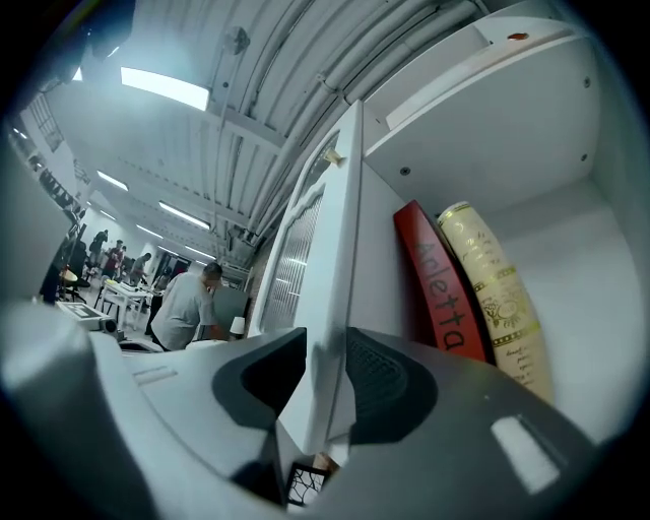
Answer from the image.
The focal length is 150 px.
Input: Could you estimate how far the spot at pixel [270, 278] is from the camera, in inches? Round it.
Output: 13 in
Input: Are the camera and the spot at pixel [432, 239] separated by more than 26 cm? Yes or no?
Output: no
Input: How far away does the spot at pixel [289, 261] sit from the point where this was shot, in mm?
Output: 270 mm
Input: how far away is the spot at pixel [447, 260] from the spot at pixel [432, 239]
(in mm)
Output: 30 mm
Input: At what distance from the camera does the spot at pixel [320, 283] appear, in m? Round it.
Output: 0.13 m
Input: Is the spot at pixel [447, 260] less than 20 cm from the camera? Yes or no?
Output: yes
